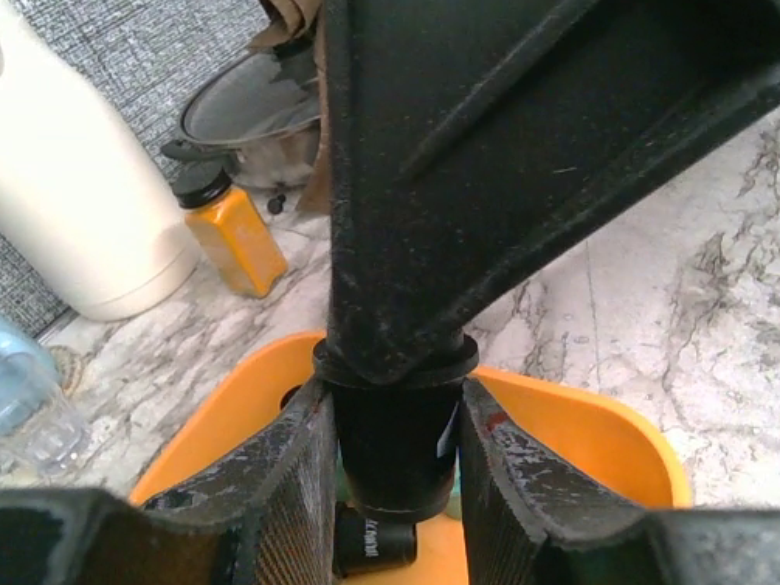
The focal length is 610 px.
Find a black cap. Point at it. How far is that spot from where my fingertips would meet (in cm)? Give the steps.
Where the fingertips would meet: at (383, 388), depth ≈ 15.0 cm
Black cap: at (200, 182), depth ≈ 44.1 cm
Ahead = object depth - fingertip depth = 44.1 - 15.0 = 29.1 cm
Right of the fingertips ≈ -14.5 cm
Down from the fingertips ≈ -11.5 cm
Total distance = sqrt(ahead^2 + right^2 + down^2) = sqrt(29.1^2 + (-14.5)^2 + (-11.5)^2) = 34.5 cm
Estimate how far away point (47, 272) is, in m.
0.507
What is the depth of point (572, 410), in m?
0.269
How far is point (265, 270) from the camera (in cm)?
49.3
